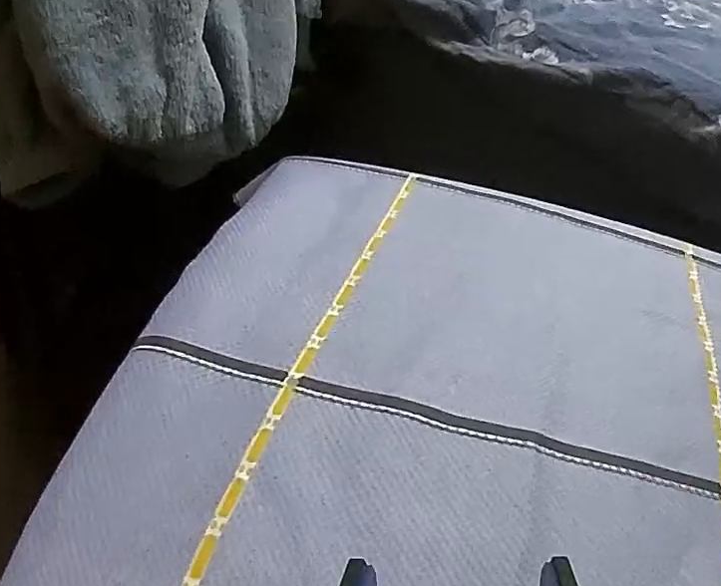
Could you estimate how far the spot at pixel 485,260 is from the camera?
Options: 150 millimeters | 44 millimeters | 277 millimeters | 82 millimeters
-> 277 millimeters
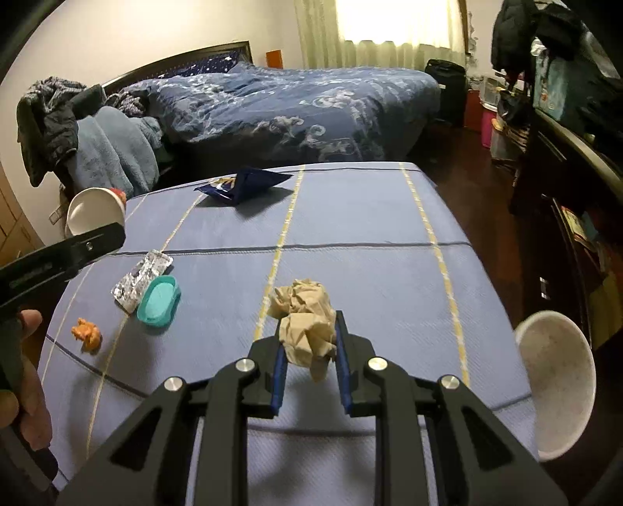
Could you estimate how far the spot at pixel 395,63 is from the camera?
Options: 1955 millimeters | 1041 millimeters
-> 1955 millimeters
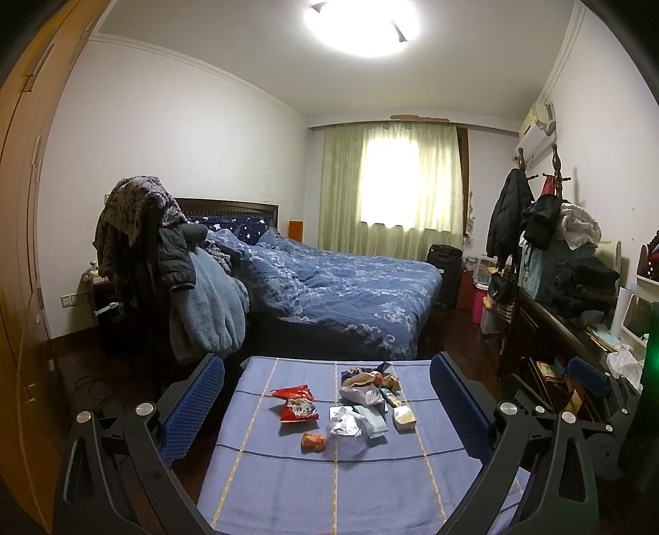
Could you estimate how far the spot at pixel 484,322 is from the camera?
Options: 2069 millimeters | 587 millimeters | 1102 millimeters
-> 2069 millimeters
